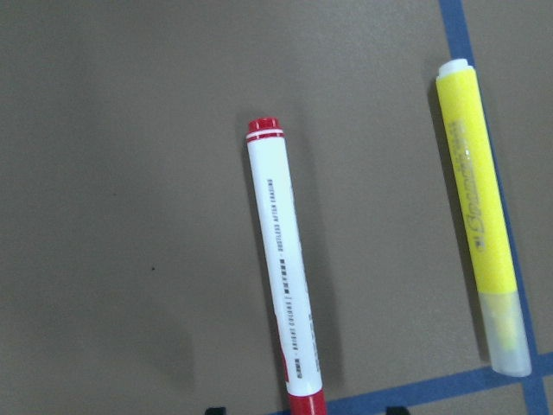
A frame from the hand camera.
### what is distance of the point at [285, 301] to the camera
16.1cm

### what is distance of the point at [170, 399] to the camera
17.4cm

### what is distance of the point at [282, 168] to the camera
16.2cm

### what is distance of the point at [91, 388] to the camera
17.2cm

### what is distance of the point at [426, 113] to the camera
17.7cm

